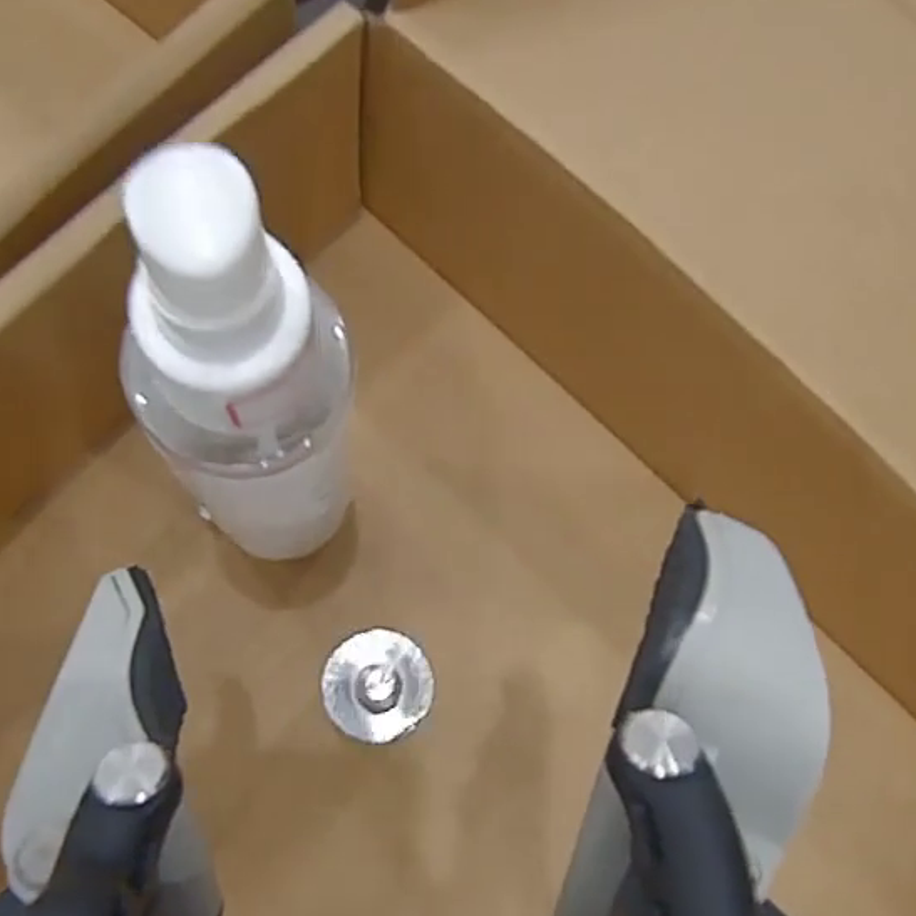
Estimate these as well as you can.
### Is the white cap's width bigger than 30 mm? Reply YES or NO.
NO

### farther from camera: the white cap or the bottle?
The bottle

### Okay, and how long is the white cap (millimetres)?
23 mm

